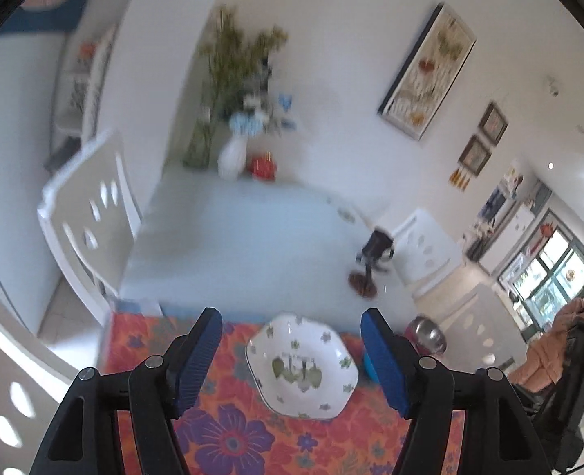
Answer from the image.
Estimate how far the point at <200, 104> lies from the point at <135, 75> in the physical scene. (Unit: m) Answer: Somewhere around 0.239 m.
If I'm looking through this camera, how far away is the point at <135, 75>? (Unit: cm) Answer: 46.5 cm or so.
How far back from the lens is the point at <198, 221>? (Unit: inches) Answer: It's about 22.8 in away.
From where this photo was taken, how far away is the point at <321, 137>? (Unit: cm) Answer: That's 91.6 cm.
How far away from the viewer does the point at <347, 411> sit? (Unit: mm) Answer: Somewhere near 340 mm.
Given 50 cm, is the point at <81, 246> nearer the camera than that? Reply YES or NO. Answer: YES
